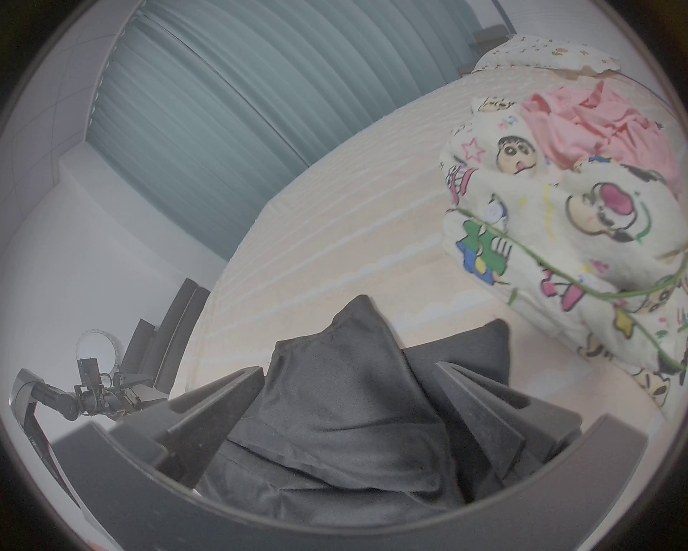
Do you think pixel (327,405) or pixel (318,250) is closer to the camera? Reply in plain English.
Depth-wise, of pixel (327,405) and pixel (318,250), the nearer is pixel (327,405).
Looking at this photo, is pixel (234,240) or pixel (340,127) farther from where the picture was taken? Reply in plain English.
Between pixel (234,240) and pixel (340,127), the object deeper in the scene is pixel (234,240).
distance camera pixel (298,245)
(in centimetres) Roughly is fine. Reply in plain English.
Along the camera's viewing axis, pixel (298,245) is 38 cm out.
